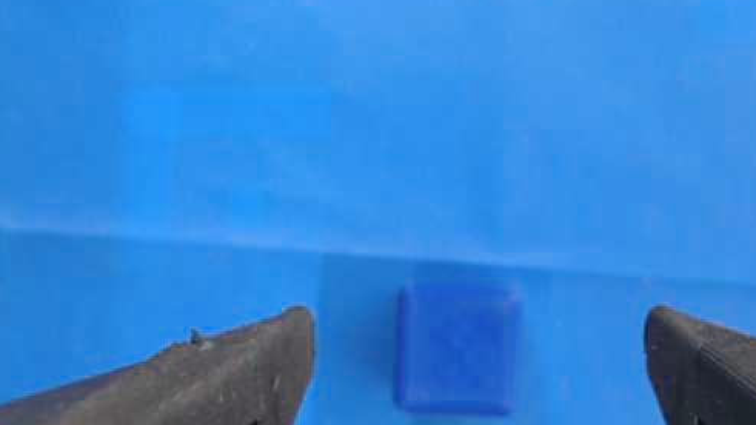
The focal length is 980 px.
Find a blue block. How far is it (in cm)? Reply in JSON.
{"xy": [459, 350], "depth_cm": 30.3}
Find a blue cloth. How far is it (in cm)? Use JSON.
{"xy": [479, 87], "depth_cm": 33.8}
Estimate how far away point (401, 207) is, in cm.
33.9
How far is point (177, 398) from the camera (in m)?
0.113
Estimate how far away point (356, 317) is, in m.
0.339
